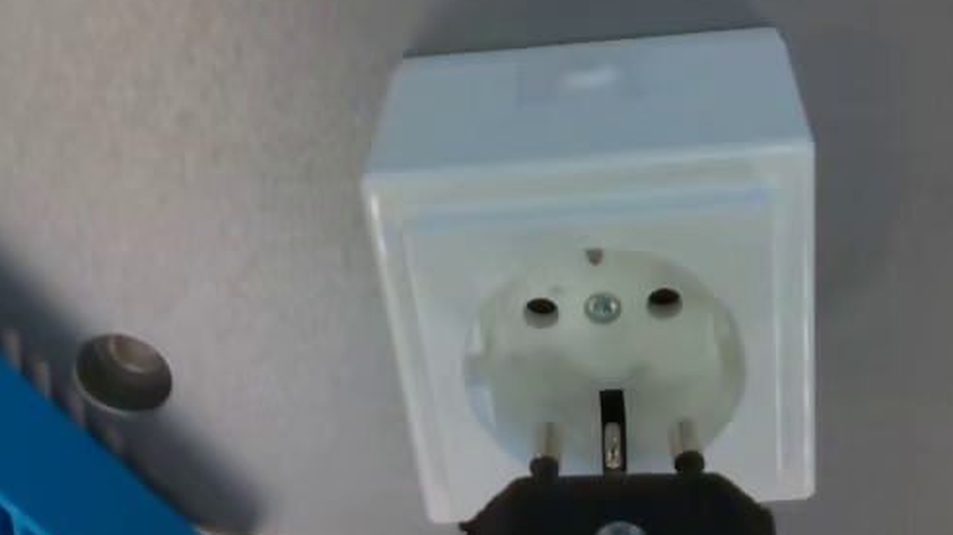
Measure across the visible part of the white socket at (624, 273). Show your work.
True size ≈ 5.9 cm
Edge pixels: (384, 290), (811, 261)
Size in pixels = √((811 - 384)² + (290 - 261)²) = 428 px
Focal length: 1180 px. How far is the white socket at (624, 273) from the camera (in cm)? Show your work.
Depth = focal length × true size / size in pixels = 1180 × 5.9 / 428 = 16.3 cm
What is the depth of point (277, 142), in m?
0.20
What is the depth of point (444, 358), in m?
0.17
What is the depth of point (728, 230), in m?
0.16
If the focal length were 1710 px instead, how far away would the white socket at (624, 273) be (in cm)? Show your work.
Depth = focal length × true size / size in pixels = 1710 × 5.9 / 428 = 23.6 cm
